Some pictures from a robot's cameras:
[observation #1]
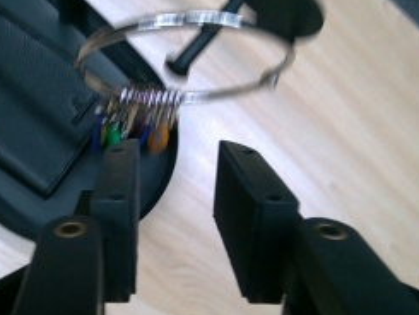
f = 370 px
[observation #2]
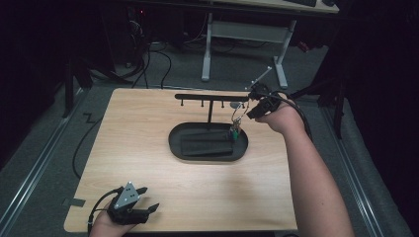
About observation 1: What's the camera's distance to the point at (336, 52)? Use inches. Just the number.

13.9

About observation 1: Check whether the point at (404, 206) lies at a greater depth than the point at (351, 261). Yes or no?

yes

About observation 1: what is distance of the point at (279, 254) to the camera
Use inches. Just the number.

3.3

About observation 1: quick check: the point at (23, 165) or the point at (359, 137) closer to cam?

point at (23, 165)

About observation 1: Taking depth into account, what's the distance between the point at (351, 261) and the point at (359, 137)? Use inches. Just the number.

12.0

